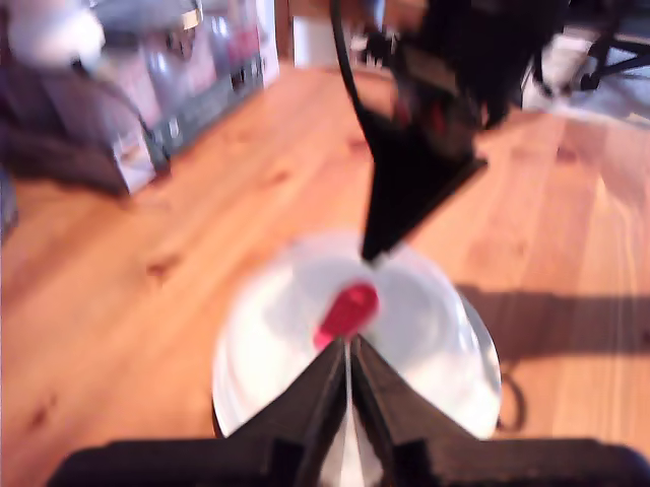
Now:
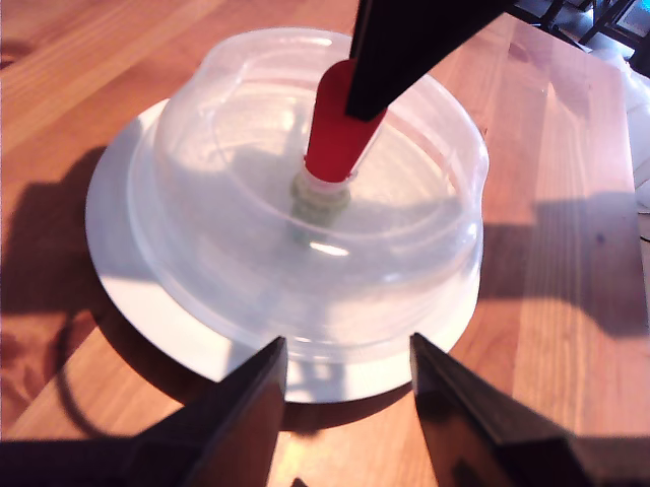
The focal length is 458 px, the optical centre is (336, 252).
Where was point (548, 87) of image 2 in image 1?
[598, 184]
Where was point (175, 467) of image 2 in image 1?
on the gripper
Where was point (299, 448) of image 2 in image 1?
out of view
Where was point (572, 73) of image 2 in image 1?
[627, 161]
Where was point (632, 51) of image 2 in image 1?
out of view
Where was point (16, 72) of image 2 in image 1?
[173, 277]
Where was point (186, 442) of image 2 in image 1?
on the gripper
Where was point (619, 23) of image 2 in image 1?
out of view
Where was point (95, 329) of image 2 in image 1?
hidden
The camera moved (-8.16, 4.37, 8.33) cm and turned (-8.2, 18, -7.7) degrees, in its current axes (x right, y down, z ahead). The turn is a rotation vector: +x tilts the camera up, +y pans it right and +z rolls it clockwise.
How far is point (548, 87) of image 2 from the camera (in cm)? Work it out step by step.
Same point in image 1: (598, 184)
Lens distortion: small
Corrected for the turn = (598, 184) rotated by (8.2, -18, 7.7) degrees = (446, 151)
Shift in x = 446 - 548 = -102 px
Pixels from centre = 446 - 336 = 110 px
Depth = (focal length * move right - pixels from centre * move ahead) / shift = (458 * (-8.16) - 110 * 8.33) / (-102) = (-3737.28 - 916.3) / (-102) = -4653.58 / (-102) = 45.6 cm
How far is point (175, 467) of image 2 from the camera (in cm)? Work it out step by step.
Same point in image 1: it moves with the camera, so can't triangulate
Depth by eye ~ 6.7 cm
